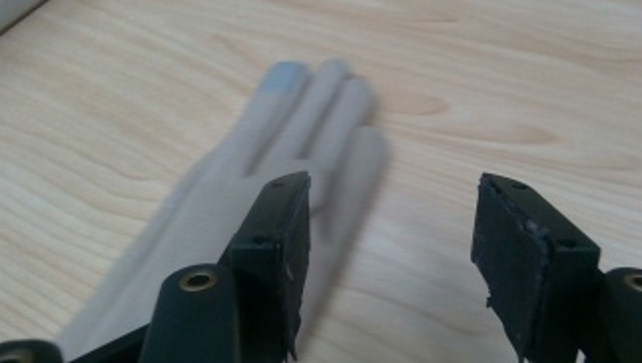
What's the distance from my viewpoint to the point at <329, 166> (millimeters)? The camera is 175mm from the point at <329, 166>.
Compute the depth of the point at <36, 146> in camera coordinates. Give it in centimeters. Roughly 22.7cm.
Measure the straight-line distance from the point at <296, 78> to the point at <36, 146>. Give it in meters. That's roughly 0.137m.
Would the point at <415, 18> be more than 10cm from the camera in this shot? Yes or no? Yes.
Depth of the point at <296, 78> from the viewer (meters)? 0.201m, roughly.
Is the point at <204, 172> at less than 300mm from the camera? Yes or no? Yes.
